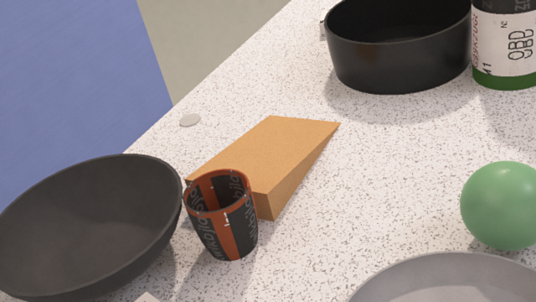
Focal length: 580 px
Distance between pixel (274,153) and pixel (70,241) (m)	0.180
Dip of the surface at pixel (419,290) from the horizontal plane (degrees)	1
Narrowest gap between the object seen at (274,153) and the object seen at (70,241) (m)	0.011
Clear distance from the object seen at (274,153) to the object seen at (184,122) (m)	0.070
